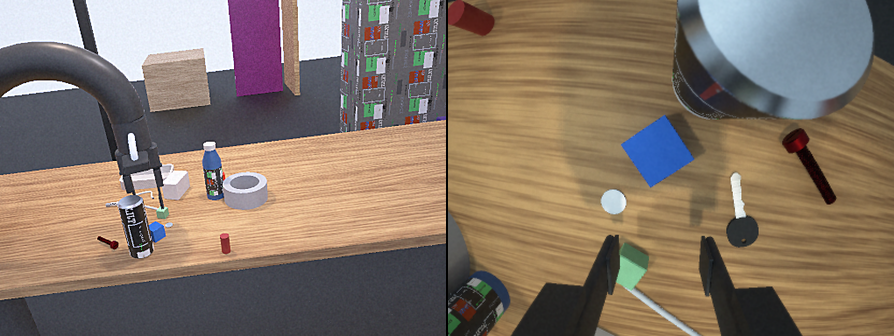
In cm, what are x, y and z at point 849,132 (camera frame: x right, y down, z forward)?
(14.2, -3.1, 18.8)

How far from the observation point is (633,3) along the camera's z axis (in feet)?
0.567

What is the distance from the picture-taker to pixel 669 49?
0.588 ft

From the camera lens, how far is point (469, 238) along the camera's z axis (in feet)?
0.664

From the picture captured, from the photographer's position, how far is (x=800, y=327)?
0.722ft

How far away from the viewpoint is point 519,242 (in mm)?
203

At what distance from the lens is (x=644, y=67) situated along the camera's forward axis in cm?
18.1

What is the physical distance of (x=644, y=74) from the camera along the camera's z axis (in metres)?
0.182

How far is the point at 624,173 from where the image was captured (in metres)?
0.193

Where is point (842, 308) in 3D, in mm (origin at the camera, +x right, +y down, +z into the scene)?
(177, 136, 217)

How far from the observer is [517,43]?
0.175 meters

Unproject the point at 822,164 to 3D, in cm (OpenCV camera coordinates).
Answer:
(11.8, -0.5, 19.3)
